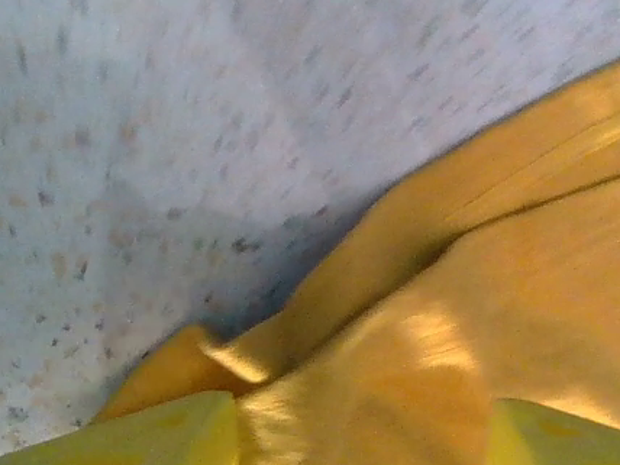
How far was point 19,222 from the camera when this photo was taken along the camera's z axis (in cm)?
10.4

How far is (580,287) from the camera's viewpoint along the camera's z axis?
0.539 feet

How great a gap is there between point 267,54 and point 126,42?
27 millimetres

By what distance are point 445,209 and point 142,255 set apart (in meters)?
0.07

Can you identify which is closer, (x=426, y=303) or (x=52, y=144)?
(x=52, y=144)

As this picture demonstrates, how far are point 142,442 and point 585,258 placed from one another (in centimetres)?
13.8

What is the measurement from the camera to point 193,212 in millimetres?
115

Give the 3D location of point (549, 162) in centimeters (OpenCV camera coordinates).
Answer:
(6.6, -1.9, 15.1)

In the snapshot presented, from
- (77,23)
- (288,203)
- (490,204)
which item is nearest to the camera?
(77,23)

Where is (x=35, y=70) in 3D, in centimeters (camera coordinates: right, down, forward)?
(-4.7, -2.8, 10.0)

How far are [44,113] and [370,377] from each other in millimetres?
88

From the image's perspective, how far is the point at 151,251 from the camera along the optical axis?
0.11 m

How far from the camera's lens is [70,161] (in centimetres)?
10.5

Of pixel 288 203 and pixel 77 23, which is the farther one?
pixel 288 203

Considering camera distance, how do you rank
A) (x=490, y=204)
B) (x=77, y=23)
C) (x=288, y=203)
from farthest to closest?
1. (x=490, y=204)
2. (x=288, y=203)
3. (x=77, y=23)

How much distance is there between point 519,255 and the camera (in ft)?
0.49

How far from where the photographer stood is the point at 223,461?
0.09 metres

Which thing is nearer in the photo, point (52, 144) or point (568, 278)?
point (52, 144)

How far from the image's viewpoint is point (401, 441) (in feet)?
0.47

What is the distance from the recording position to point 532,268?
0.15 metres

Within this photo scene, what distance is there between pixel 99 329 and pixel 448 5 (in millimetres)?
104

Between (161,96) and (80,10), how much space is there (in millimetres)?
20

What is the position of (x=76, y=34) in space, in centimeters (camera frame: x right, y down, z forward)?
(-4.1, -3.5, 10.1)
